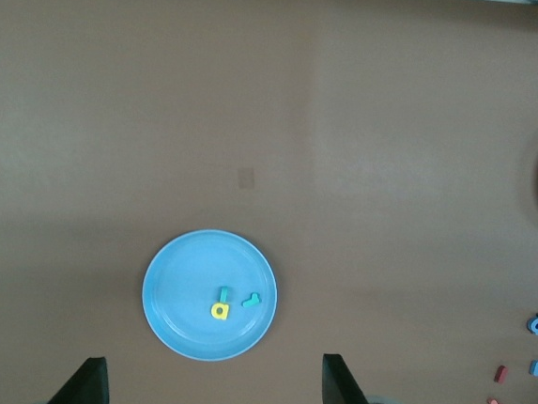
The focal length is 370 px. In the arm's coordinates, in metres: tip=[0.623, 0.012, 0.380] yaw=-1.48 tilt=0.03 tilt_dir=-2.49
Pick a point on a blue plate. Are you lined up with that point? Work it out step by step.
Blue plate: pixel (203, 262)
Going straight down, the gripper lands at: (229, 239)
Error right in the image ≈ -0.039 m
Error up in the image ≈ -0.036 m
Image right, in the arm's axes = (cos(yaw), sin(yaw)) = (cos(-1.48), sin(-1.48)) = (0.091, -0.996)
Image up, in the arm's axes = (-sin(yaw), cos(yaw)) = (0.996, 0.091)
Move = error right * image right + error up * image up = -0.039 * (0.091, -0.996) + (-0.036) * (0.996, 0.091) = (-0.039, 0.036) m
New position = tip + move = (0.623, 0.012) + (-0.039, 0.036) = (0.584, 0.048) m
Distance to move = sqrt((-0.039)^2 + 0.036^2) = 0.053 m
Lined up (within 0.02 m)? 0.053 >= 0.02, so no
